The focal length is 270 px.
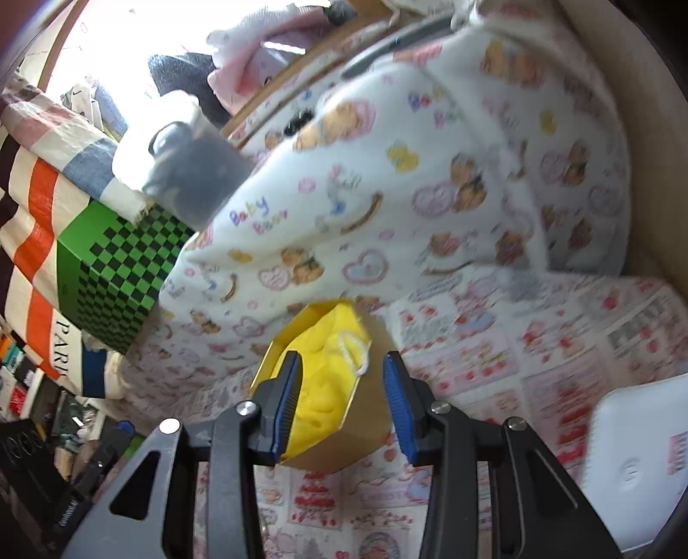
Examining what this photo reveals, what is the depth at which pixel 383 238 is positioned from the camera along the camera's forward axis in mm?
176

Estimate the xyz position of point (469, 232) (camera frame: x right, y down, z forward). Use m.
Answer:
(0.090, -0.041, 0.167)

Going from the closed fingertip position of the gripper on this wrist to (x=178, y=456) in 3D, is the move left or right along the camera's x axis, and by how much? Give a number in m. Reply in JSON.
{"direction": "left", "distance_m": 0.047}

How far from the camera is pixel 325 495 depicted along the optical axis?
0.138 metres

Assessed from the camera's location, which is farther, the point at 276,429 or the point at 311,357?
the point at 311,357

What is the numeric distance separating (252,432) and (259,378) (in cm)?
14.6

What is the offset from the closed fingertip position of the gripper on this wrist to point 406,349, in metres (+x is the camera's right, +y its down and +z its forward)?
(0.043, 0.004, 0.043)

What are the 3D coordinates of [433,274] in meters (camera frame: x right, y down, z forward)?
(0.072, -0.012, 0.199)

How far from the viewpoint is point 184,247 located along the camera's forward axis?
0.203 meters

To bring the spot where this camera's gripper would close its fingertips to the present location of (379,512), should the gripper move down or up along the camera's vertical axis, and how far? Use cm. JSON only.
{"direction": "down", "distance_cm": 9.0}

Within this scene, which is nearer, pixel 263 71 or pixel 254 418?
pixel 254 418

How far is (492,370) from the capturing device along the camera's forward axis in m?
0.128

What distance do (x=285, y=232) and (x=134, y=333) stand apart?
9.17 inches

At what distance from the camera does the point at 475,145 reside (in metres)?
0.120

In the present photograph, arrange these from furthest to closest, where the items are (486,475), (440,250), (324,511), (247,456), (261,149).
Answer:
1. (261,149)
2. (440,250)
3. (324,511)
4. (486,475)
5. (247,456)

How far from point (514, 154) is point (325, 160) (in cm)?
10.7

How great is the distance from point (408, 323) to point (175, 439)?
165mm

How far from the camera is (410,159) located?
132 mm

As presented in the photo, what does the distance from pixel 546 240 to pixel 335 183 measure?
0.146 metres

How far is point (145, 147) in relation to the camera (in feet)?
0.425

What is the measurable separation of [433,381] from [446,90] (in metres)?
0.166

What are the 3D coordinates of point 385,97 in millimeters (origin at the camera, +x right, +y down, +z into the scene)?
(22, -100, 109)

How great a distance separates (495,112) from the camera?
9.9 centimetres

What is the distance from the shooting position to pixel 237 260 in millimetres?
188

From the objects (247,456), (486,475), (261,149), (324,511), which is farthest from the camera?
(261,149)

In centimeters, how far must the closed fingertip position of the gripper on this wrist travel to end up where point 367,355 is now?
1.4

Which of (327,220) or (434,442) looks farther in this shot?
(327,220)
